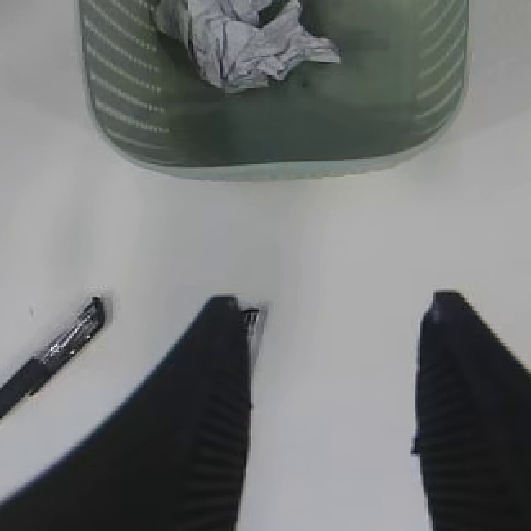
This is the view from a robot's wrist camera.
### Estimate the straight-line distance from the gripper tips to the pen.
0.292 metres.

